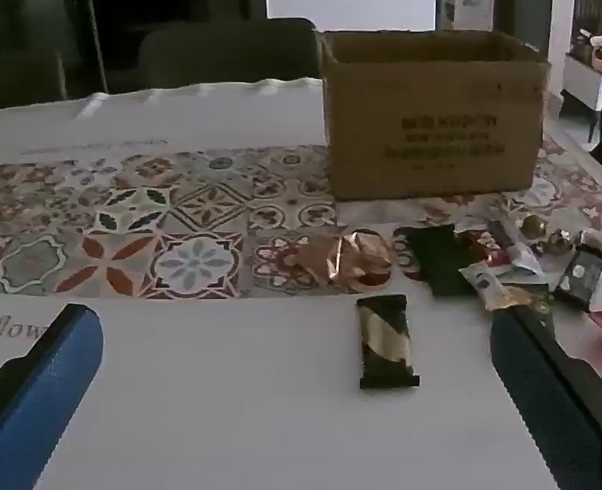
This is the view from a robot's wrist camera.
Prompt: how far past pixel <424, 437> is pixel <405, 97>, depth-wise
[centimetres] Number only.
Response: 14.6

Prompt: how far past pixel <214, 257> is pixel <31, 32>, depth-wise
[centimetres] Number only.
Response: 111.5

Prompt: how far past pixel <56, 368> is pixel <276, 136>, depth-wise
[centimetres] Number only.
Response: 56.6

Prompt: 100cm — is pixel <134, 103> closer than that to the camera? True or false?
Response: true

Prompt: Determine the distance from pixel <405, 97> to pixel <214, 257>. [centimetres] Number only.
Response: 23.6

